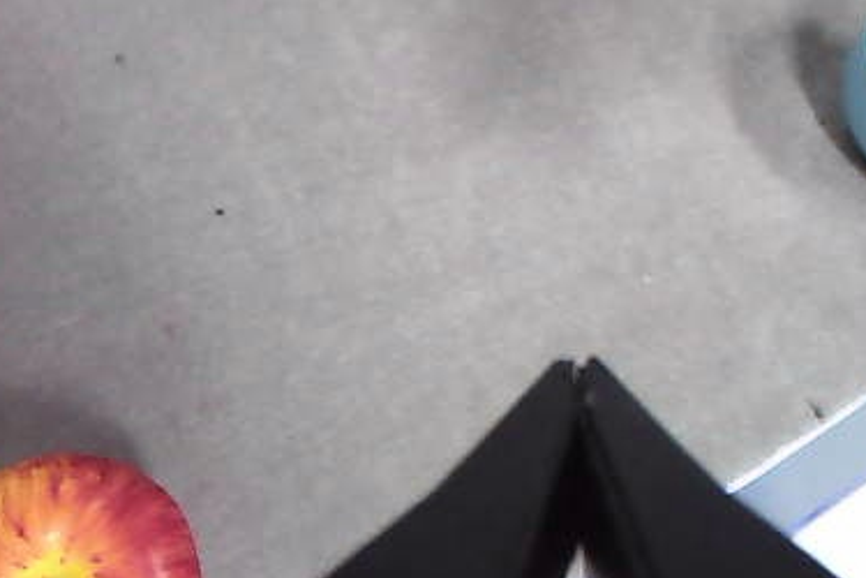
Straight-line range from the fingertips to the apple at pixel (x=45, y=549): 20.0 cm.
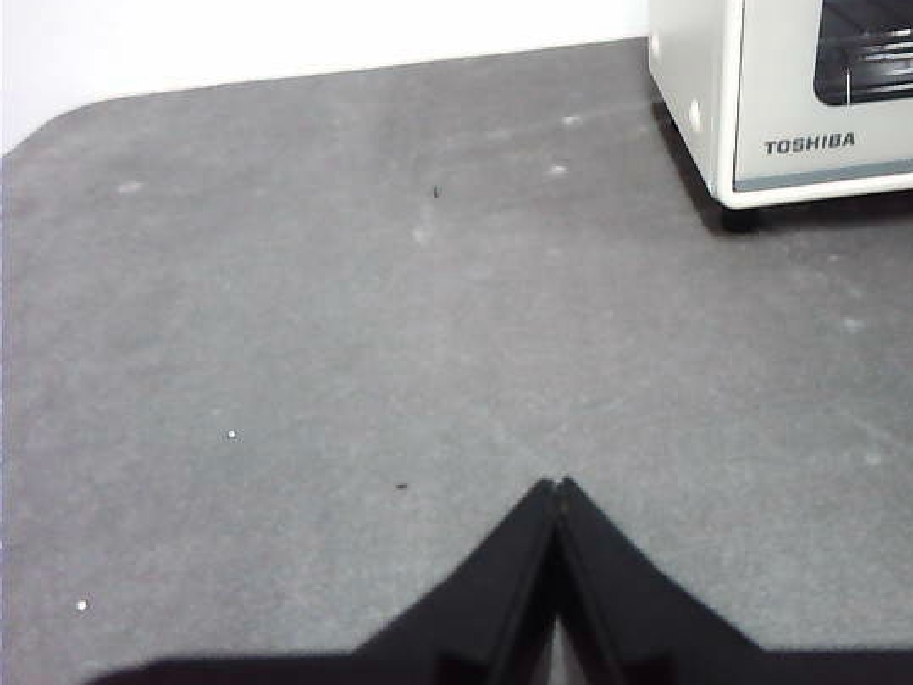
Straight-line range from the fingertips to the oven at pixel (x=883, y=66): 29.4 cm.
